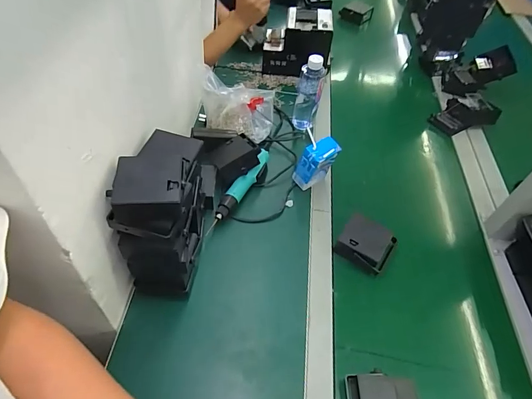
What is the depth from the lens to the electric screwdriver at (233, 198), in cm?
74.5
